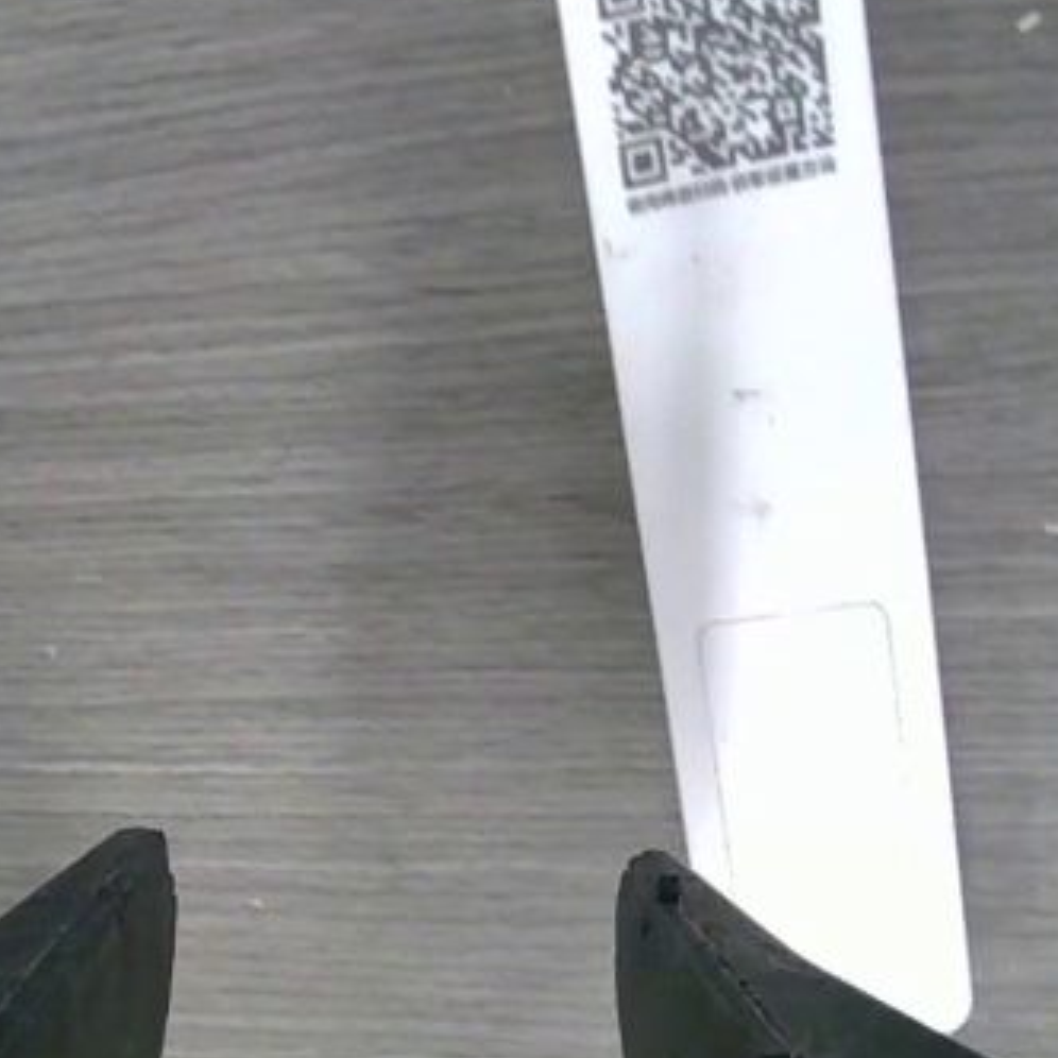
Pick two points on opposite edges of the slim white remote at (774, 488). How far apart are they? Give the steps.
True size: about 3.4 cm
Edge pixels: (638, 505), (913, 471)
Size in pixels = sqrt((913 - 638)^2 + (505 - 471)^2) = 277 px
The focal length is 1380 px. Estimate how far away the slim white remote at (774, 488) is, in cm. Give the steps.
Distance = focal length * true size / size in pixels = 1380 * 3.4 / 277 = 16.9 cm
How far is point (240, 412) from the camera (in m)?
0.21
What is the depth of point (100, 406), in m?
0.22
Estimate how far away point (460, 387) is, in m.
0.20
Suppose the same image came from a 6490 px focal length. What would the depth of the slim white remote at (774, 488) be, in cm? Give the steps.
Distance = focal length * true size / size in pixels = 6490 * 3.4 / 277 = 79.7 cm
